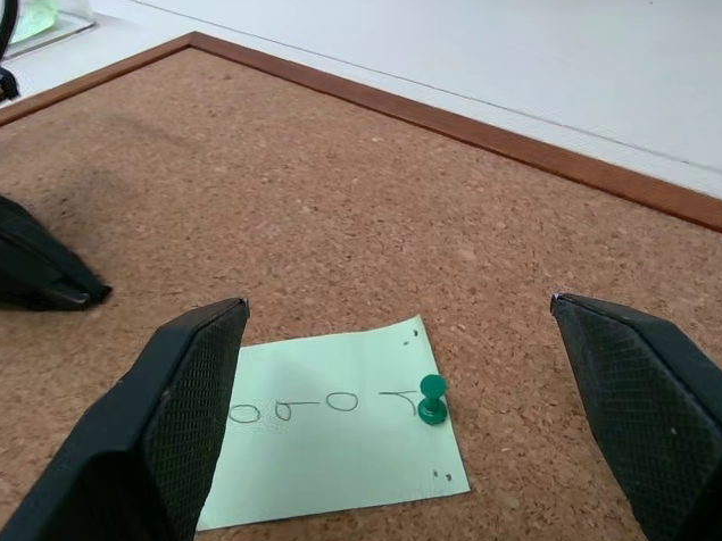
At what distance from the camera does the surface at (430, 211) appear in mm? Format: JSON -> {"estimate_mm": 175}
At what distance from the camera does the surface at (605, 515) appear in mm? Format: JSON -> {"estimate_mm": 101}
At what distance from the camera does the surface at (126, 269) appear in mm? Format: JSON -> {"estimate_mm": 163}
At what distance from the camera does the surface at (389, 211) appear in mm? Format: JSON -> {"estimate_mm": 177}
